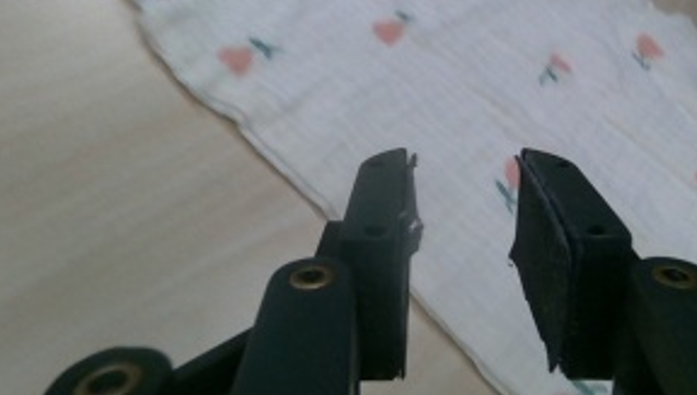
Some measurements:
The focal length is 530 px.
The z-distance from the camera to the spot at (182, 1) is 25.1 cm.
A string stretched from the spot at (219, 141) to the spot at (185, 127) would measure 1.5 cm.
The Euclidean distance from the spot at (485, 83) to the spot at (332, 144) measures 8.9 cm.
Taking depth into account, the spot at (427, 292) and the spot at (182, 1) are 17.5 cm apart.
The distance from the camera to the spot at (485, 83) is 25.6 cm.
